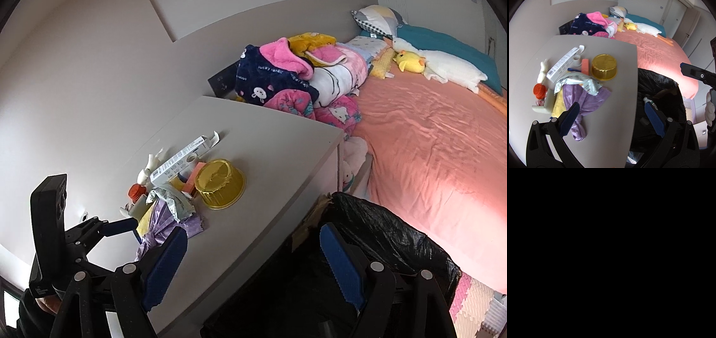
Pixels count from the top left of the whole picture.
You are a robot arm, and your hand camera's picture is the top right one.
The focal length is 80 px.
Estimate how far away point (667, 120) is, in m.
0.061
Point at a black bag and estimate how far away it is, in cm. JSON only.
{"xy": [657, 84], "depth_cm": 41.6}
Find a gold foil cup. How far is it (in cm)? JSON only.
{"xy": [604, 67], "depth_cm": 20.0}
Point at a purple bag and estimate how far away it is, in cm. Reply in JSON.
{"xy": [585, 100], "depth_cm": 17.6}
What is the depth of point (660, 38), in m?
1.199
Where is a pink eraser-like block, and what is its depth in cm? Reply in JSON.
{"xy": [585, 66], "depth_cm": 21.3}
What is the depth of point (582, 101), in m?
0.169
